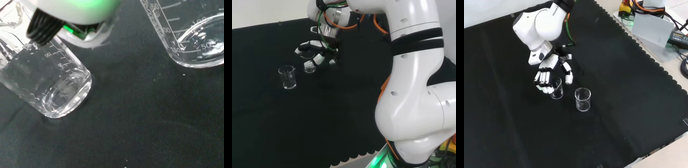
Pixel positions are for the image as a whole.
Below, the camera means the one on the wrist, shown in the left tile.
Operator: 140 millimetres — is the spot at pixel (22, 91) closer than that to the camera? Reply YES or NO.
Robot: NO.
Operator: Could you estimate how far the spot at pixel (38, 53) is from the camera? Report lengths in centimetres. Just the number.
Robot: 18.3
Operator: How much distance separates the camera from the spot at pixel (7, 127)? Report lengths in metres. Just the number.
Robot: 0.260
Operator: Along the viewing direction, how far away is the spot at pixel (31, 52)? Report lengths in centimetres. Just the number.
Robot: 17.9
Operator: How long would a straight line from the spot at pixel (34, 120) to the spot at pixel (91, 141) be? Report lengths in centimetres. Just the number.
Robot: 9.8
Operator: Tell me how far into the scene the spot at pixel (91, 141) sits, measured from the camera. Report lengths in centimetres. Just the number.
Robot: 16.8
